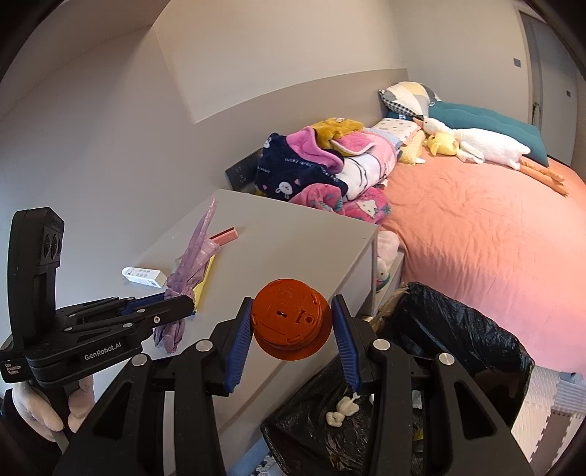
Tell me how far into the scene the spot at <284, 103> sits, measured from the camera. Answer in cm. Around 72.6 cm
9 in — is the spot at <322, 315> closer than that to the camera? Yes
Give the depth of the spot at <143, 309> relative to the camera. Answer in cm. Around 13.2 cm
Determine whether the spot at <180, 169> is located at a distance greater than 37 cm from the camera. Yes
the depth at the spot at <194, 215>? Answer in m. Around 0.570 m
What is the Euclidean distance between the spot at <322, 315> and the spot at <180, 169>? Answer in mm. Around 593 mm
